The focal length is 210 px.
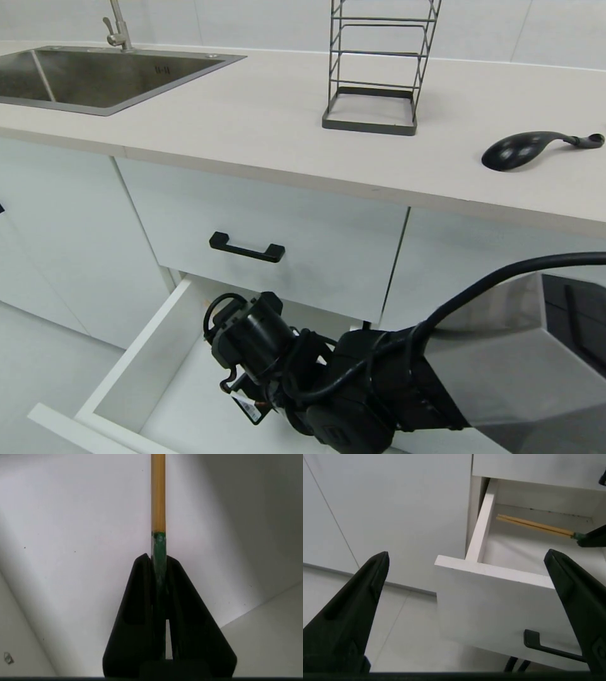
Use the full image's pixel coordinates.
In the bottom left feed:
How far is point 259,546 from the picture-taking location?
0.228m

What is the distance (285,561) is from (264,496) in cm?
7.5

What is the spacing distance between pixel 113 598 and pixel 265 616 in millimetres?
159

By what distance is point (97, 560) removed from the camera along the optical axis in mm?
215

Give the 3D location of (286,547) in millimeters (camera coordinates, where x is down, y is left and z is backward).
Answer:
(-22, -148, -231)

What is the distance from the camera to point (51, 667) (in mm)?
215

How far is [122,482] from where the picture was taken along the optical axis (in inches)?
8.32

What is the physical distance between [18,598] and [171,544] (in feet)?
0.561

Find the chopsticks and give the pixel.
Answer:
(157, 498)

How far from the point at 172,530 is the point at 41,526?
0.137 meters

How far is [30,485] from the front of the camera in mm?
204

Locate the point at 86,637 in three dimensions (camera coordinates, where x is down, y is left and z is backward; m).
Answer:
(0.076, 0.071, -0.220)

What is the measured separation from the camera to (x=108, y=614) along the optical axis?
0.219 meters

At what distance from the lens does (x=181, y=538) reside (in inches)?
8.71

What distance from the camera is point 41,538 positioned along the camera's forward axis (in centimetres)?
20.9
